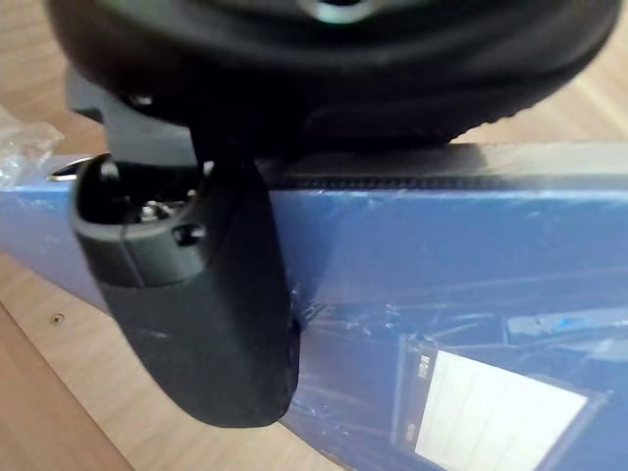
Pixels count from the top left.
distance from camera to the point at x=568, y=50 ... 44mm
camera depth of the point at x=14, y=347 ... 273mm
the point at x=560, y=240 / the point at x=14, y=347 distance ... 412mm
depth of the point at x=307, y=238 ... 75mm
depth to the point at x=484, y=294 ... 68mm
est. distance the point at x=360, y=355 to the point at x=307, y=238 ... 48mm
